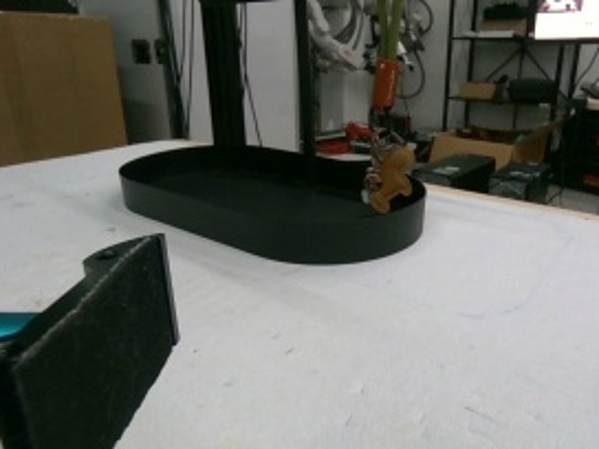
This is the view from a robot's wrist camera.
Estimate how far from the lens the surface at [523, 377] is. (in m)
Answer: approximately 0.194 m
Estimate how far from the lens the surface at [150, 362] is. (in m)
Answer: approximately 0.086 m
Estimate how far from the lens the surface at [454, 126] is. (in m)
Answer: approximately 3.236 m
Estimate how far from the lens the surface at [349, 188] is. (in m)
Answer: approximately 0.446 m
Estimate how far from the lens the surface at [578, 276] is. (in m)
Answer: approximately 0.276 m
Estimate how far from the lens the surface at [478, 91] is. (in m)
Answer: approximately 2.884 m
